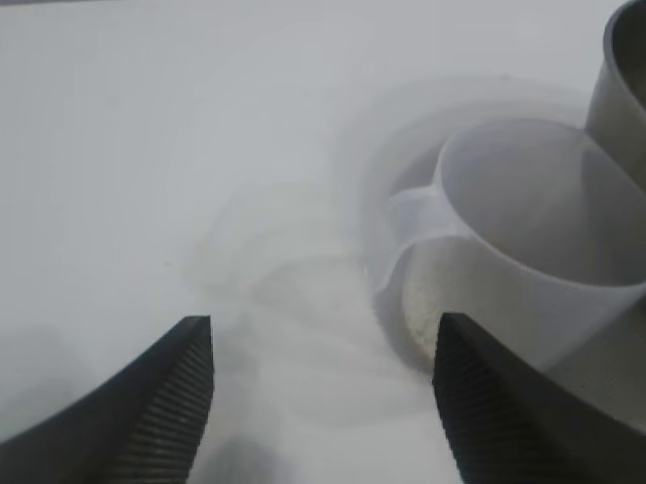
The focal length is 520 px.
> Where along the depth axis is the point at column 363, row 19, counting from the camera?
366 millimetres
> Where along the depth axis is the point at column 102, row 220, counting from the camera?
229 millimetres
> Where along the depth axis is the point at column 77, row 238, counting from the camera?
221 millimetres
